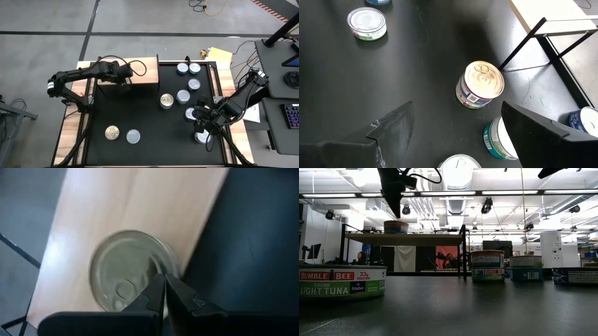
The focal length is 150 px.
> tool tip to the gold-topped tin at (482,80), distance please
[centimetres]
21.1 centimeters
